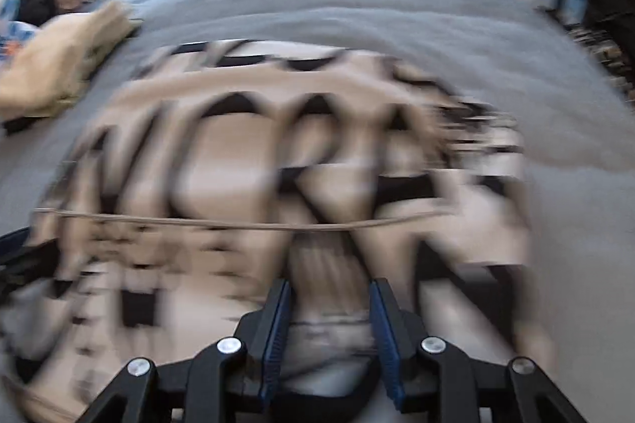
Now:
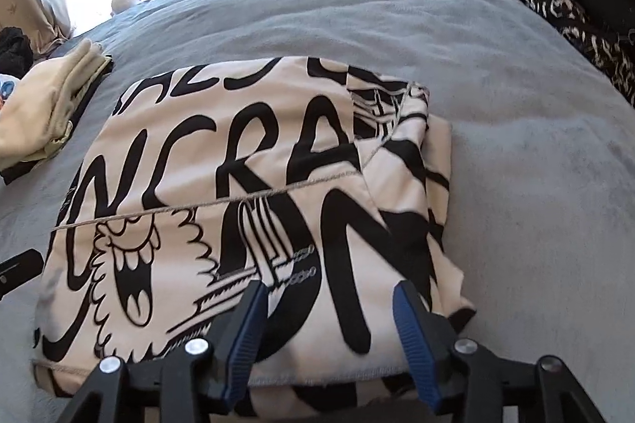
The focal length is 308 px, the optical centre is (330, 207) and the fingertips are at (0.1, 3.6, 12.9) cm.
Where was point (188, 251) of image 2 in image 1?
[212, 285]
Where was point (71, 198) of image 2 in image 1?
[71, 173]
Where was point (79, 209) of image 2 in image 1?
[78, 189]
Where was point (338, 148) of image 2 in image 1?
[423, 178]
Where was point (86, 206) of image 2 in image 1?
[88, 186]
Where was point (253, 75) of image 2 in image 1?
[311, 60]
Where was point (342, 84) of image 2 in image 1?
[422, 95]
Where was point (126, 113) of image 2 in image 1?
[152, 80]
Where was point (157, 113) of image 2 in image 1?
[195, 84]
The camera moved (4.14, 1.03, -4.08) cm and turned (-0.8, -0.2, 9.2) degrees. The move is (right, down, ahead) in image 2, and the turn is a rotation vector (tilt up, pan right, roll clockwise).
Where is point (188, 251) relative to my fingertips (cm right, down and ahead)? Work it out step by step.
In image 1: (212, 285)
Lens distortion: too large to triangulate
Depth by eye: about 16.0 cm
Right of the camera: about -8.0 cm
Down from the camera: about 2.5 cm
From the fingertips = (right, down, depth) - fingertips = (-8.0, 2.5, 16.0) - (0.1, 3.6, 12.9) = (-8.1, -1.1, 3.1) cm
Between the fingers? no
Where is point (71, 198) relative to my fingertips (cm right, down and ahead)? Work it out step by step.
In image 1: (71, 173)
Lens distortion: too large to triangulate
Depth by eye: about 18.7 cm
Right of the camera: about -21.3 cm
Down from the camera: about -0.7 cm
From the fingertips = (right, down, depth) - fingertips = (-21.3, -0.7, 18.7) - (0.1, 3.6, 12.9) = (-21.4, -4.3, 5.8) cm
Between the fingers? no
